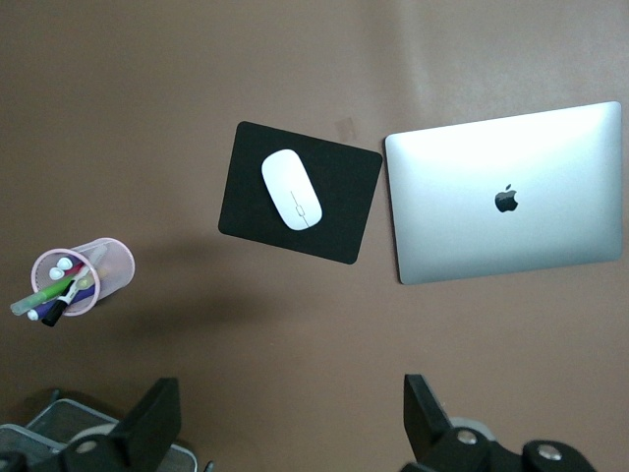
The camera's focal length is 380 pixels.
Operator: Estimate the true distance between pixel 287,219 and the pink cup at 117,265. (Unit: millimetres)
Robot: 252
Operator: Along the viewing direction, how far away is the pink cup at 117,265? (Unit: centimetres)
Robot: 53.8
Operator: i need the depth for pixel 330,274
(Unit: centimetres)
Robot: 55.5
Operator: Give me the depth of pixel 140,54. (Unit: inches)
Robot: 20.3
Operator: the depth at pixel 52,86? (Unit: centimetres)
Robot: 53.2
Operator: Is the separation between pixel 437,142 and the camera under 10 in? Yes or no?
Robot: no
